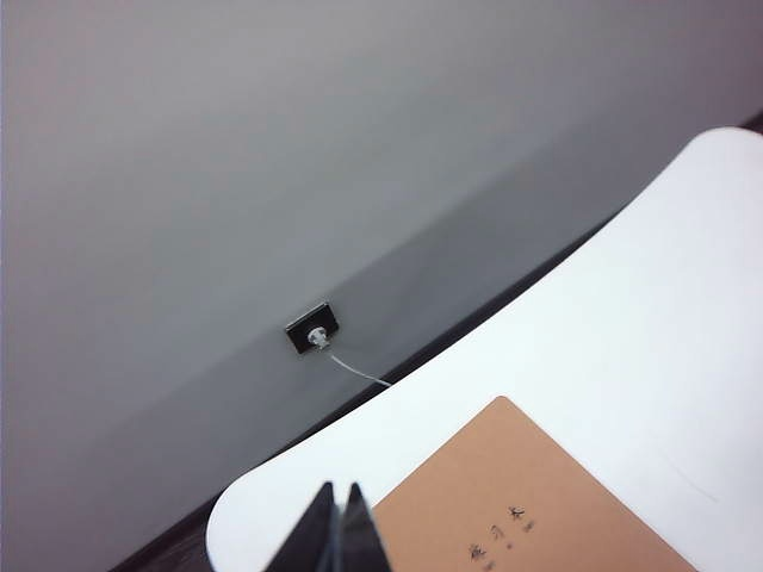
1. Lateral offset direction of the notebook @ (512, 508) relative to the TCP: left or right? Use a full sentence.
Measured against the claw, the notebook @ (512, 508) lies right.
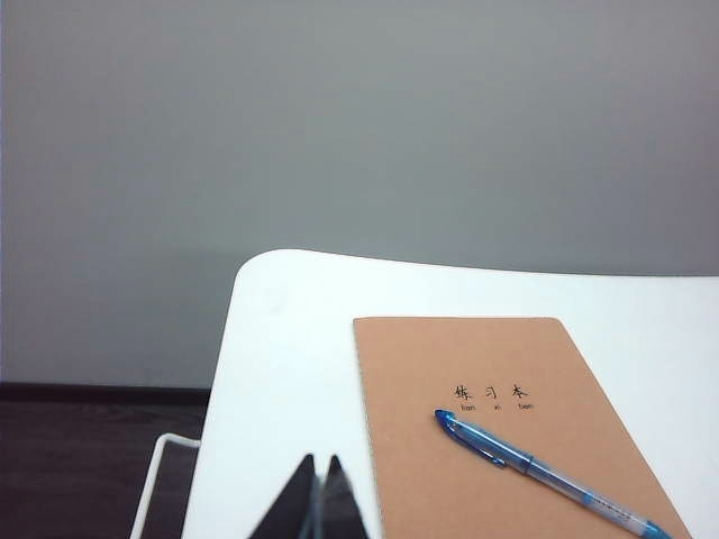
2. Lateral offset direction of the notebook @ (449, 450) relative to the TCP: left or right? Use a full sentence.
Measured against the claw, the notebook @ (449, 450) lies right.
